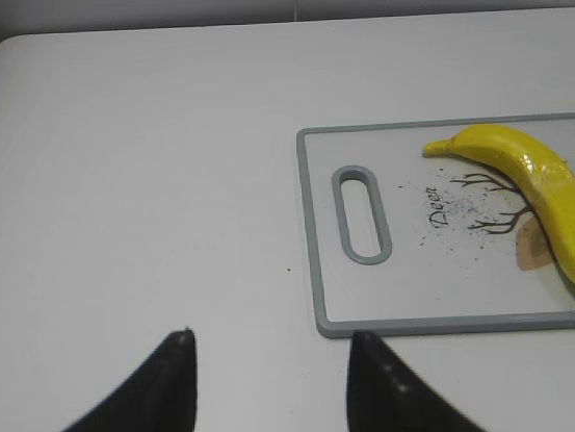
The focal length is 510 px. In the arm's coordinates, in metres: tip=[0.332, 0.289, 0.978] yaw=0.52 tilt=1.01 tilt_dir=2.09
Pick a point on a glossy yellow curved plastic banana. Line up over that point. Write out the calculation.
Glossy yellow curved plastic banana: at (540, 187)
Where the gripper would land: below the image
Offset right in the image ≈ 0.218 m
Offset up in the image ≈ 0.234 m
Image right, in the arm's axes = (cos(yaw), sin(yaw)) = (cos(0.52), sin(0.52)) = (0.868, 0.497)
Image up, in the arm's axes = (-sin(yaw), cos(yaw)) = (-0.497, 0.868)
Move = offset right · image right + offset up · image up = 0.218 · (0.868, 0.497) + 0.234 · (-0.497, 0.868) = (0.073, 0.311) m
Target = tip + move = (0.332, 0.289) + (0.073, 0.311) = (0.405, 0.600) m
Length of the move = √(0.073² + 0.311²) = 0.319 m
Lined up to begin with (within 0.02 m)? 0.319 ≥ 0.02, so no
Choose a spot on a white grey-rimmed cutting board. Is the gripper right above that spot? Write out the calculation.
White grey-rimmed cutting board: at (314, 207)
Where the gripper would land: below the image
Offset right in the image ≈ 0.041 m
Offset up in the image ≈ 0.241 m
Image right, in the arm's axes = (cos(yaw), sin(yaw)) = (cos(0.52), sin(0.52)) = (0.868, 0.497)
Image up, in the arm's axes = (-sin(yaw), cos(yaw)) = (-0.497, 0.868)
Move = offset right · image right + offset up · image up = 0.041 · (0.868, 0.497) + 0.241 · (-0.497, 0.868) = (-0.084, 0.230) m
Target = tip + move = (0.332, 0.289) + (-0.084, 0.230) = (0.248, 0.519) m
Length of the move = √((-0.084)² + 0.230²) = 0.245 m
Lined up (within 0.02 m)? 0.245 ≥ 0.02, so no
